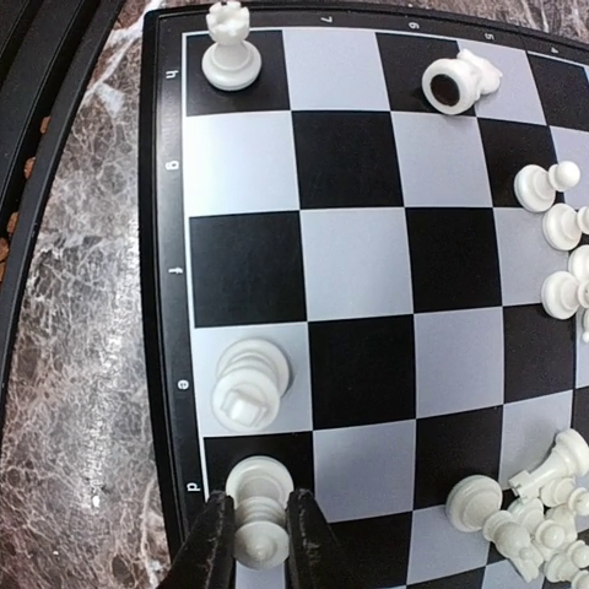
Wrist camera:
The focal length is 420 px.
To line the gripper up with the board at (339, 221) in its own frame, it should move 2 centimeters to the right and 6 centimeters up.
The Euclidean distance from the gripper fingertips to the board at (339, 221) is 8 centimeters.
